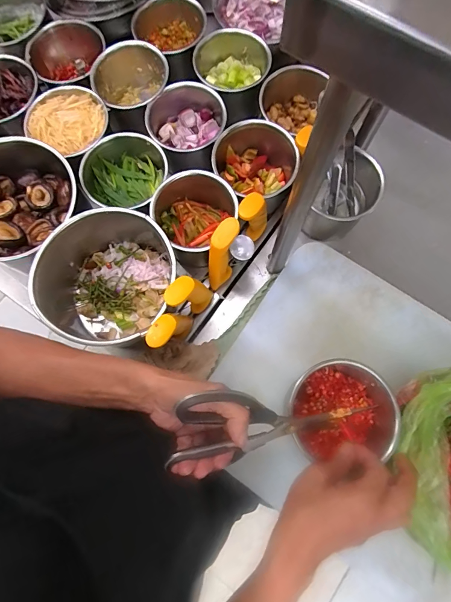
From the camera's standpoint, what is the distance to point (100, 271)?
53.1 cm

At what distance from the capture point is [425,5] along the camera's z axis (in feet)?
0.577

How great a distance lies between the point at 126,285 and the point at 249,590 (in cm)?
39.1

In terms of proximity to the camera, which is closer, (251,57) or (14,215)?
(14,215)

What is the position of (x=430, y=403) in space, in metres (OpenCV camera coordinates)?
(0.229, 0.114, 0.394)

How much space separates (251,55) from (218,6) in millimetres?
101

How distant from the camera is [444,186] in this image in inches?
24.26

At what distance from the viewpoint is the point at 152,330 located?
40.7 cm

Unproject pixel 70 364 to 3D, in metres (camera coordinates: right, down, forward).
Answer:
(-0.159, 0.064, 0.360)

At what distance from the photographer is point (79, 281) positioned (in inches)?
21.08

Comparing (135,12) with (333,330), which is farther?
(135,12)

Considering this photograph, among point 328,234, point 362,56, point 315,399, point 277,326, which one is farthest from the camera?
point 328,234

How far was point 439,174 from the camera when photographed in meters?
0.611

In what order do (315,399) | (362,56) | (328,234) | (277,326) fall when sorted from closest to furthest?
(362,56) < (315,399) < (277,326) < (328,234)

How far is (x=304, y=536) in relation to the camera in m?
0.315

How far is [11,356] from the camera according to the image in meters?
0.355

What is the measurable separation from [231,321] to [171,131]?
0.316 meters

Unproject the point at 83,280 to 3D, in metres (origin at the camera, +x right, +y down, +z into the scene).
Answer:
(-0.216, -0.032, 0.535)

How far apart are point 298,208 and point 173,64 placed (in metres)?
0.361

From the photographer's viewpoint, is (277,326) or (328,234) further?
(328,234)

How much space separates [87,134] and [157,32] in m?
0.232

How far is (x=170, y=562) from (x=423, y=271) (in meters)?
0.537

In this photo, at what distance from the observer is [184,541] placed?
307 millimetres
